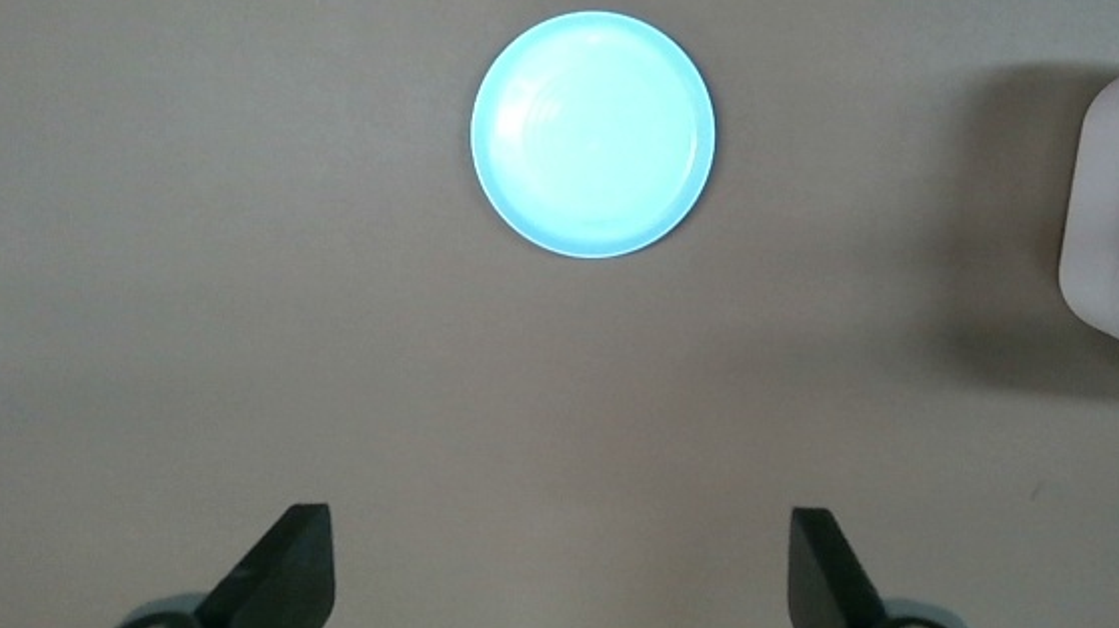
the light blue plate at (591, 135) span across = 18.5cm
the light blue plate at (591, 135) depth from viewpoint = 60.1cm
